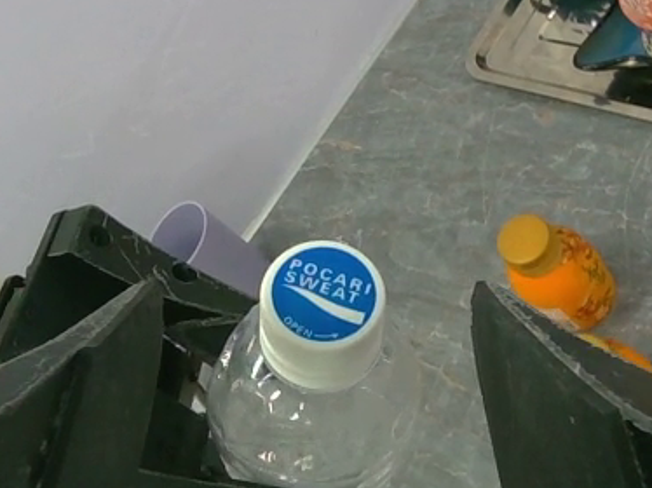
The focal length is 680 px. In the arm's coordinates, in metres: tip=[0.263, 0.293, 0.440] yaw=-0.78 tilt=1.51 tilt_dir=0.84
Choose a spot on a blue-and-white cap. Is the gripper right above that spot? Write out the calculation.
Blue-and-white cap: pixel (323, 297)
Where the gripper would land: (352, 319)
Gap right in the picture ~ -0.006 m
Gap up in the picture ~ 0.006 m
Picture right, in the arm's axes = (cos(yaw), sin(yaw)) = (cos(-0.78), sin(-0.78)) = (0.711, -0.703)
Picture up, in the arm's axes = (-sin(yaw), cos(yaw)) = (0.703, 0.711)
Move = gap right * picture right + gap up * picture up = -0.006 * (0.711, -0.703) + 0.006 * (0.703, 0.711) = (0.000, 0.008) m
New position = tip + move = (0.263, 0.293) + (0.000, 0.008) = (0.263, 0.301) m
Distance to move = sqrt(0.000**2 + 0.008**2) = 0.008 m
Lined up (within 0.02 m)? 0.008 < 0.02, so yes
